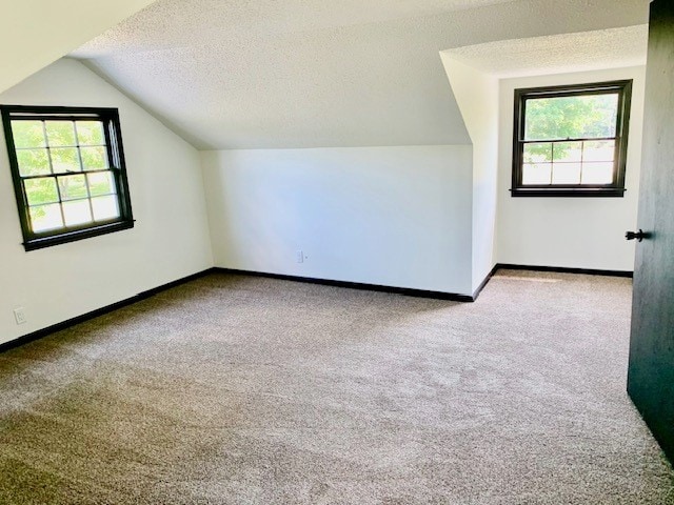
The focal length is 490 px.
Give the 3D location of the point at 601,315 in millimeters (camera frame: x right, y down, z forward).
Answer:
(2143, 507, 3943)

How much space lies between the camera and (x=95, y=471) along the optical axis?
2289mm

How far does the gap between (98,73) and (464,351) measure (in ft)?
12.5

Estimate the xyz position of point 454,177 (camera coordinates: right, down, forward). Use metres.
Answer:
(1.01, -0.65, 4.21)

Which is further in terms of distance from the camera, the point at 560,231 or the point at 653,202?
the point at 560,231

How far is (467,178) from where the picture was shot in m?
4.17

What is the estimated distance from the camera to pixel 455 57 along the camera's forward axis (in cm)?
339

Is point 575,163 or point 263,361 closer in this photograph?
point 263,361

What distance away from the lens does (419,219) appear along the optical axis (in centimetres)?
445

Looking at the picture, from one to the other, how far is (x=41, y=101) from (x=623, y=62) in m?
4.90

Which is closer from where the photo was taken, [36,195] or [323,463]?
[323,463]

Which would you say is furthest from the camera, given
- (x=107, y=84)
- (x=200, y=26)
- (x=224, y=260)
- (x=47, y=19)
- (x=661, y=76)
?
(x=224, y=260)

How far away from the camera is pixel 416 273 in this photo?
15.0 ft

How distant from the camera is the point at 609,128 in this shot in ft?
15.5

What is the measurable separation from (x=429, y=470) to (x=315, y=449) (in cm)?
56

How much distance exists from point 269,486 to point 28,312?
279cm

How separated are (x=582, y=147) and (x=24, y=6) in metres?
4.79

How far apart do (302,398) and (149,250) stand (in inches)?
109

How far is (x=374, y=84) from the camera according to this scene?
3637 millimetres

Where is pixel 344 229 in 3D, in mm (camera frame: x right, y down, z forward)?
(79, -226, 4871)

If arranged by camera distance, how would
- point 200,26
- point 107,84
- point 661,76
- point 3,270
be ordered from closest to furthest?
point 661,76, point 200,26, point 3,270, point 107,84

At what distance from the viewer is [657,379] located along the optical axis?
2279 mm

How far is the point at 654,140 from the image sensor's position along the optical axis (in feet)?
7.48
